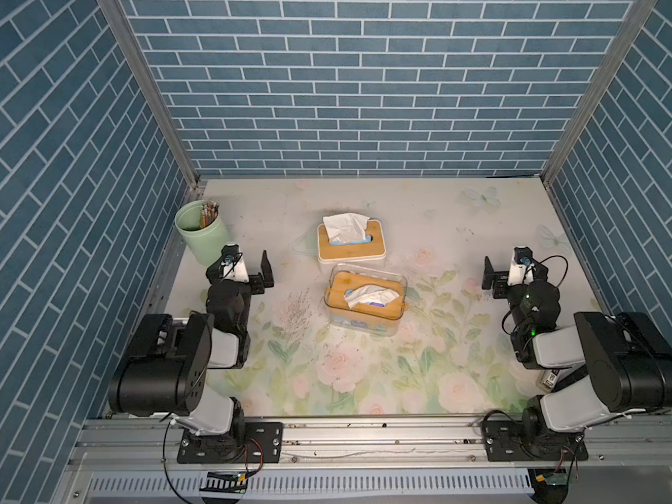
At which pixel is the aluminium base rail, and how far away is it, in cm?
(452, 441), 76.8 cm
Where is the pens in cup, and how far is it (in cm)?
(208, 211), 90.6 cm
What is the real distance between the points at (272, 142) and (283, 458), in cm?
82.3
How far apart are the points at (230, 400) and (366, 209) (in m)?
0.65
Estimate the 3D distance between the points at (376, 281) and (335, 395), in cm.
26.4
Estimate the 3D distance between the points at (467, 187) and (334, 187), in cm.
43.3
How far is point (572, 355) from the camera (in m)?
0.58
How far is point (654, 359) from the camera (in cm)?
46.0
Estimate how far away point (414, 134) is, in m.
1.14
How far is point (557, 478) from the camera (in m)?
0.72
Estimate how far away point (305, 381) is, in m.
0.83
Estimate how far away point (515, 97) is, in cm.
104.3
